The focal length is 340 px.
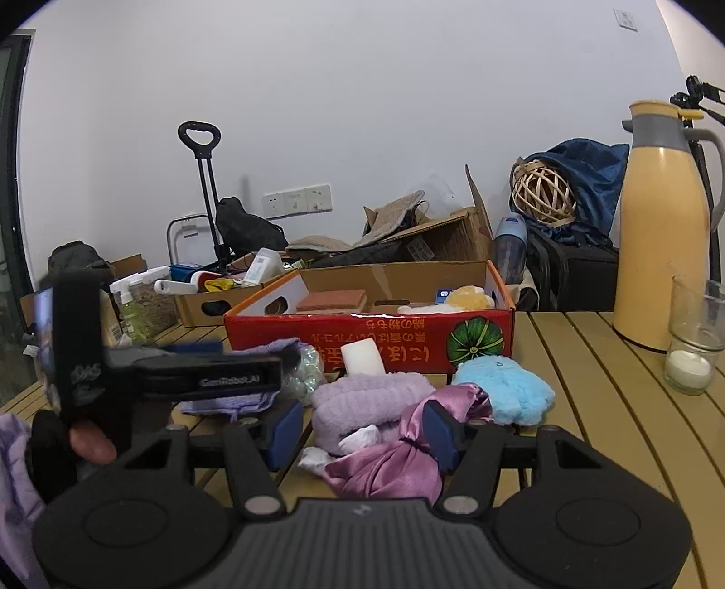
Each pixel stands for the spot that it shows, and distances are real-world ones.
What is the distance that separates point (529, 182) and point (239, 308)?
30.81 inches

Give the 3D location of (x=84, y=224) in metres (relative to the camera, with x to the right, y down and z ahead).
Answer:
(-1.577, -0.582, 1.347)

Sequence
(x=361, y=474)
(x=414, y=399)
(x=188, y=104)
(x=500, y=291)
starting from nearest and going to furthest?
(x=361, y=474) < (x=414, y=399) < (x=500, y=291) < (x=188, y=104)

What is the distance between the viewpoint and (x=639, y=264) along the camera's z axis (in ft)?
0.993

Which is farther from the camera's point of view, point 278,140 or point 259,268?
point 278,140

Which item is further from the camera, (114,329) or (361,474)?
(114,329)

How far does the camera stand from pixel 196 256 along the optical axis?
1.266m

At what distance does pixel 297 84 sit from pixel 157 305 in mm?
874

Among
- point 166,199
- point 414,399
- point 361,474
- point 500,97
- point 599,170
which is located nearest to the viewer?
point 361,474

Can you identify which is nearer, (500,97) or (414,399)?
(414,399)

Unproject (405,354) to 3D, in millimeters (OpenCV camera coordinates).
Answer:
(42, 28, 345)

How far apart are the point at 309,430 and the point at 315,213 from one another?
37.10 inches

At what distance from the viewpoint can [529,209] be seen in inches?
30.80

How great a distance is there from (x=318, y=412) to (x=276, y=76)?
1191 millimetres

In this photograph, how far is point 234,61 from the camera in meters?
0.913

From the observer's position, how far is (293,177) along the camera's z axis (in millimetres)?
1062

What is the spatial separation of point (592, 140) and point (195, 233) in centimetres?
143.7

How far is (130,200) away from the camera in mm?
1236

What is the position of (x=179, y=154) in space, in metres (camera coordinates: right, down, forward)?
(-0.762, -0.714, 1.107)

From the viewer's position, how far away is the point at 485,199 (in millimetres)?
940

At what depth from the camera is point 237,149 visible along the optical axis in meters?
1.060

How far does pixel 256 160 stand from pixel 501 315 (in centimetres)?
109.0

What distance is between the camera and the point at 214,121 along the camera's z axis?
1.030 m
